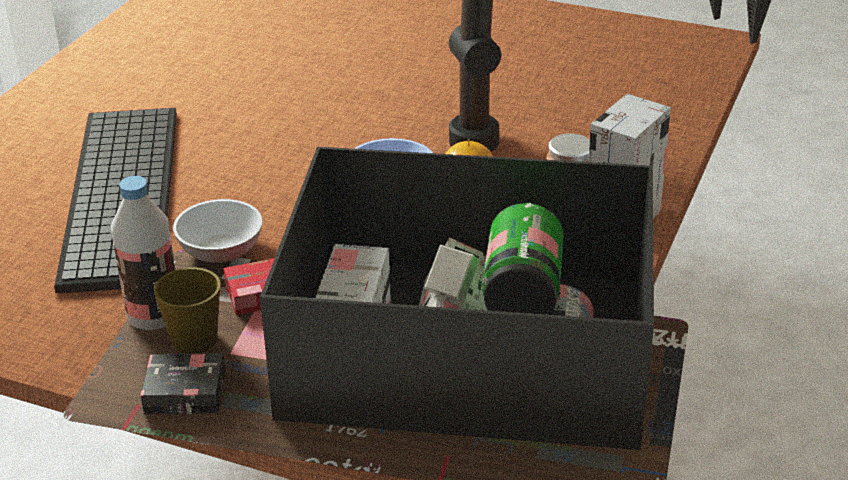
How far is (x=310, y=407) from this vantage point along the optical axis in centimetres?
147.3

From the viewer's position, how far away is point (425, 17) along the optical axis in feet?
7.575

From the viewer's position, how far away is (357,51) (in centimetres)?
220.9

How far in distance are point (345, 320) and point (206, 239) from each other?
43.2 centimetres

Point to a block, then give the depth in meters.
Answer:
[452,273], 1.509 meters

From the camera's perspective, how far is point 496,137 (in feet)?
6.358

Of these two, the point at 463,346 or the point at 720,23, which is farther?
the point at 720,23

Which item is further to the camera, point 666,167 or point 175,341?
point 666,167

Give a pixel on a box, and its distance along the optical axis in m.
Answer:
(183, 383), 1.500 m

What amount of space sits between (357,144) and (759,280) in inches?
50.12

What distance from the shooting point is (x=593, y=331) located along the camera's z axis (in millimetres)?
1362

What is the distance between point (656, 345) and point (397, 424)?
331 mm

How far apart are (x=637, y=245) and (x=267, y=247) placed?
1.558ft

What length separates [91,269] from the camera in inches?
66.81

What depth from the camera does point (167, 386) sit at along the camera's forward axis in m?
1.497

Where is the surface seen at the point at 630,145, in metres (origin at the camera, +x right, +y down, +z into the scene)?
(0.254, -0.116, 1.672)

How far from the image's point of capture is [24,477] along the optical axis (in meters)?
2.464

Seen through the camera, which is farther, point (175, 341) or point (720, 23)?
point (720, 23)

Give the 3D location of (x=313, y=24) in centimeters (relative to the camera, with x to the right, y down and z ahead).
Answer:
(-18.6, -36.3, 229.3)
